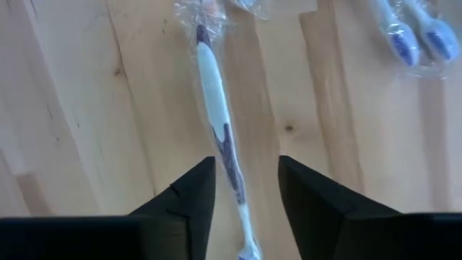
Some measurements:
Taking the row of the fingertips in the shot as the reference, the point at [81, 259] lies below it.
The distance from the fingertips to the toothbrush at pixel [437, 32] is 6 inches.
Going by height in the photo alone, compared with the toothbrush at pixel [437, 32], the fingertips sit lower.
